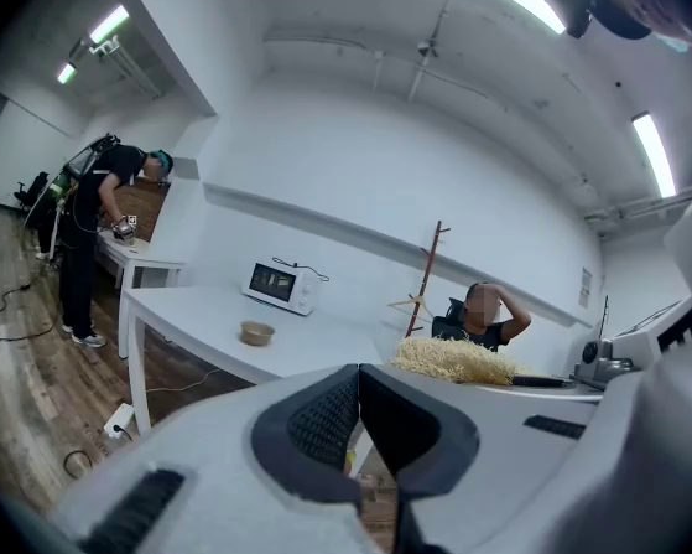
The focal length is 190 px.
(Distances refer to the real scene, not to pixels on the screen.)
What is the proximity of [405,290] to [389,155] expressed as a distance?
121.6 centimetres

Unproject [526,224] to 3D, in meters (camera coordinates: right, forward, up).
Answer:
(1.939, 1.466, 0.561)

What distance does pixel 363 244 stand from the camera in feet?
5.178

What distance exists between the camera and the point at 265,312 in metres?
0.910

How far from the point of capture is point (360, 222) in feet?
4.726

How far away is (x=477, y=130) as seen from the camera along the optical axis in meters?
1.465

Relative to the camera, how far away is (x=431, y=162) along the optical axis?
57.14 inches

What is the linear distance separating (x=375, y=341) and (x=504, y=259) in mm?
1476

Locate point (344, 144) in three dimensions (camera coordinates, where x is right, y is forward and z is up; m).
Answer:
(-0.023, 1.449, 1.178)

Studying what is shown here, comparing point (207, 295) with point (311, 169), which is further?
point (311, 169)

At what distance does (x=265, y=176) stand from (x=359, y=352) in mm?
1564

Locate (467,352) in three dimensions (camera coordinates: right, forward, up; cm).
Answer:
(8.0, 10.5, -5.1)

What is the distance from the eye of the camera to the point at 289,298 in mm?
1072

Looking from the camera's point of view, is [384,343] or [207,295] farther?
[384,343]

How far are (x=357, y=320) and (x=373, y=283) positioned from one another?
13.75 inches

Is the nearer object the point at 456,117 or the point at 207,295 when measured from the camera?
the point at 207,295

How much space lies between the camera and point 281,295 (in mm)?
1072

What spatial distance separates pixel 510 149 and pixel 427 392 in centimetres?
281.7

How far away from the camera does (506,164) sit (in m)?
1.463

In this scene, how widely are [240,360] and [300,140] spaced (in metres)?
1.772

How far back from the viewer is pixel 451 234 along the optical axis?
1.449m
